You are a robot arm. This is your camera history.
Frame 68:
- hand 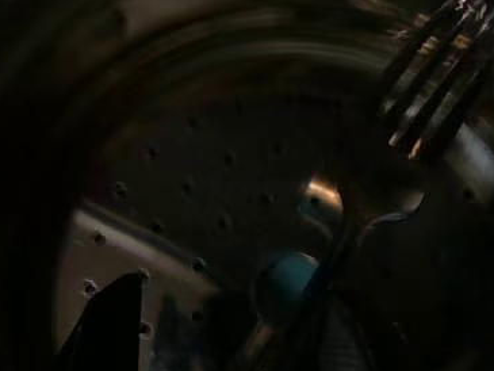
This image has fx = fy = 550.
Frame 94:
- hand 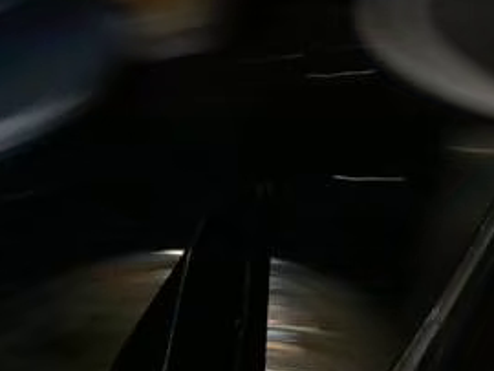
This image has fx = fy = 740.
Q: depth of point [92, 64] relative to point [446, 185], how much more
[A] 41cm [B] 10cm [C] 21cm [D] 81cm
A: B
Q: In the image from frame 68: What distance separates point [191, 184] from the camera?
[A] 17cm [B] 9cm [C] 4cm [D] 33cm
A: A
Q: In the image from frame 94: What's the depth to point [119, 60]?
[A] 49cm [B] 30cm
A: A
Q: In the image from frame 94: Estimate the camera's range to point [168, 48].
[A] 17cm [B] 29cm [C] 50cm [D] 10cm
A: C
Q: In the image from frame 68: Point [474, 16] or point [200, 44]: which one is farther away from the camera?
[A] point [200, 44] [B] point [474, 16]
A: A
